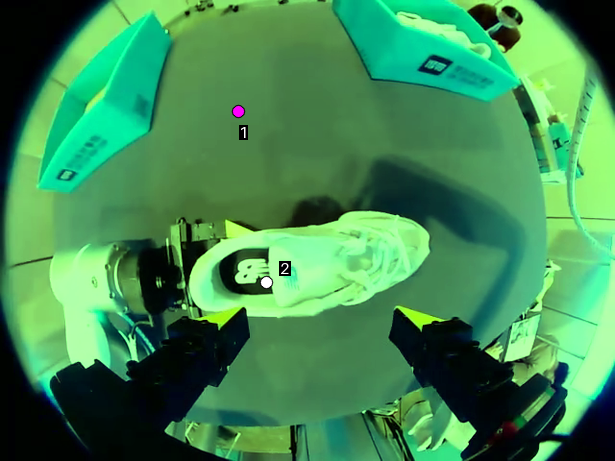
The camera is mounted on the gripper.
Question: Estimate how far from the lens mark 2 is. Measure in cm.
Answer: Roughly 23.2 centimeters from the viewpoint.

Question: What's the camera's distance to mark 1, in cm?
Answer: Depth: 25.0 centimeters.

